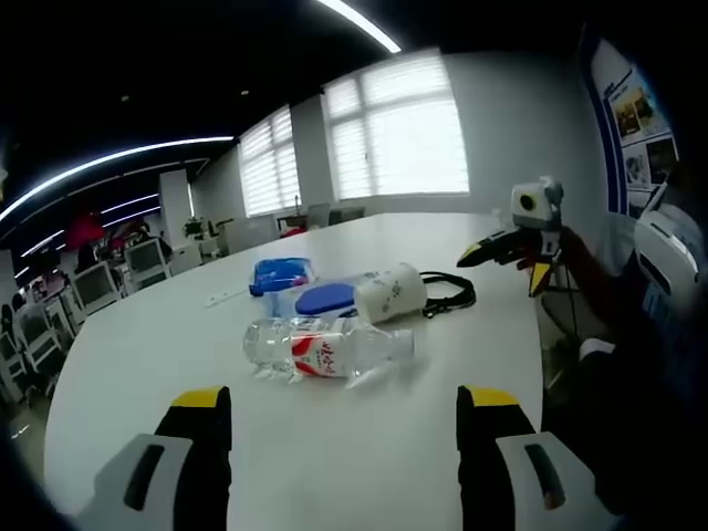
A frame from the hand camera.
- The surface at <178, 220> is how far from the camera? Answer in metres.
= 4.283
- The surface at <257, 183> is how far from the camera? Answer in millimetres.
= 3870
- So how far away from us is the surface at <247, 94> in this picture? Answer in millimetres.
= 2597
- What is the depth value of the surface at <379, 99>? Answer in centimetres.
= 212.8
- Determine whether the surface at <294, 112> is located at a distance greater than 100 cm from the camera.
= Yes.
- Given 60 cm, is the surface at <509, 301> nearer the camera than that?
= Yes.
